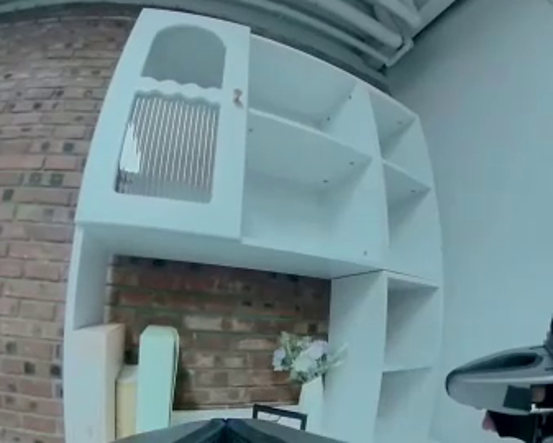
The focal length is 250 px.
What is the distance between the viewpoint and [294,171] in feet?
2.727

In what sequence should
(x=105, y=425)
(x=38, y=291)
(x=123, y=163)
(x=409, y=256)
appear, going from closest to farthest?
1. (x=105, y=425)
2. (x=123, y=163)
3. (x=38, y=291)
4. (x=409, y=256)

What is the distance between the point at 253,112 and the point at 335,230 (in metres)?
0.443

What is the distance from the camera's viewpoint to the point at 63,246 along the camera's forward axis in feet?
1.832

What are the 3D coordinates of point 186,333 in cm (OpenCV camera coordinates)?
(-25.9, 32.1, 63.5)

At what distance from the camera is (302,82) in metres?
0.869

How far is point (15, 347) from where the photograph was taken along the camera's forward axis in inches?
15.59

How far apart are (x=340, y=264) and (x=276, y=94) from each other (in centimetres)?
64.6

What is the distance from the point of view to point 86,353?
0.919ft

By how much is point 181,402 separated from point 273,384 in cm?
31.1

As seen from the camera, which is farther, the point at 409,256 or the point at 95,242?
the point at 409,256

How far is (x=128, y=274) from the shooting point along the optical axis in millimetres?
617

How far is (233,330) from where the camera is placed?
2.307ft

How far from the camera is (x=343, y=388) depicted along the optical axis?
61.9 centimetres

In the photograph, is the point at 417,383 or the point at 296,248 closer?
the point at 296,248

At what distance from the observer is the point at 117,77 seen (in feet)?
1.522

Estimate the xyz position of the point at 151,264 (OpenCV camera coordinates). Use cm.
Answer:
(-35.9, 11.3, 65.5)

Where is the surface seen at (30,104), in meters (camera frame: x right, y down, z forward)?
(-0.821, -0.498, 0.635)

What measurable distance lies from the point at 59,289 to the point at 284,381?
0.776 m

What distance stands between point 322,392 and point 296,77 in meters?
0.993

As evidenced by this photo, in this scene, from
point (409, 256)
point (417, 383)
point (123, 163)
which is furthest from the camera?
point (409, 256)

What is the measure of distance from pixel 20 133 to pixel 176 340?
888 mm

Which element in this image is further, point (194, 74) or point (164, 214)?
point (194, 74)
